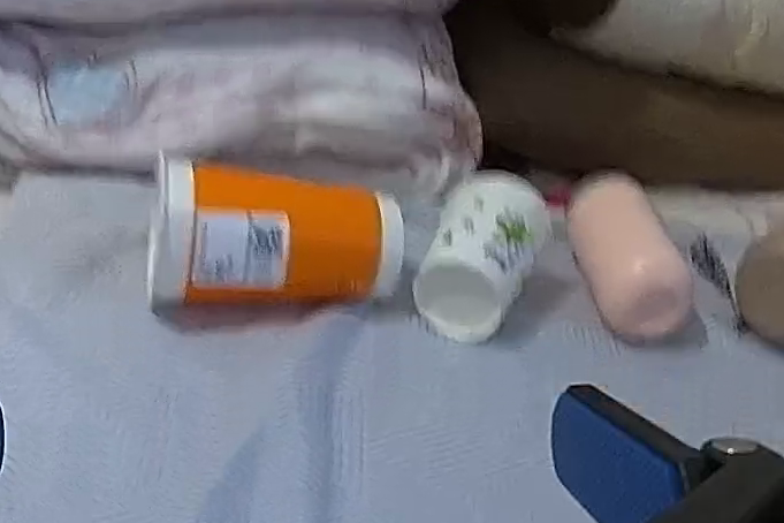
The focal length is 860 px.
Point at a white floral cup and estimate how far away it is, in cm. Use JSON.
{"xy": [481, 256], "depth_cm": 45.9}
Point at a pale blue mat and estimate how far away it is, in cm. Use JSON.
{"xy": [258, 438], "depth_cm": 38.9}
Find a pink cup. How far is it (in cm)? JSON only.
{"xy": [625, 259], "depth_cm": 47.6}
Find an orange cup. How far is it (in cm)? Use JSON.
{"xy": [274, 250], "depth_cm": 45.4}
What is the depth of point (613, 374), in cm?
45.4
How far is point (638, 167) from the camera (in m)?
0.70
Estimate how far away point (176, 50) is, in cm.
57.9
